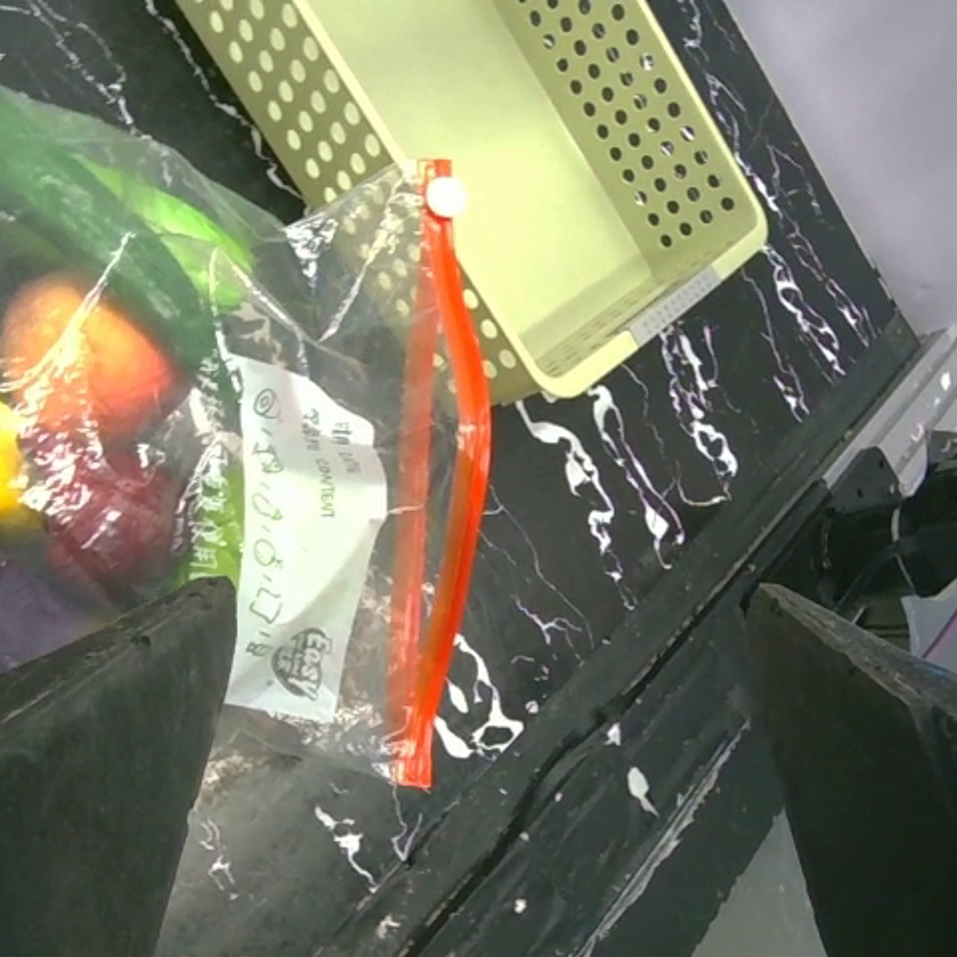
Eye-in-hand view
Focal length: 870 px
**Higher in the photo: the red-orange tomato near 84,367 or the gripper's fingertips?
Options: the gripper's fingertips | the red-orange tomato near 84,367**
the red-orange tomato near 84,367

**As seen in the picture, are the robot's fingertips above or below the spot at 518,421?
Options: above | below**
below

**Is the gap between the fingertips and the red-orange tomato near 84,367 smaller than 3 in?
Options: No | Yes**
No

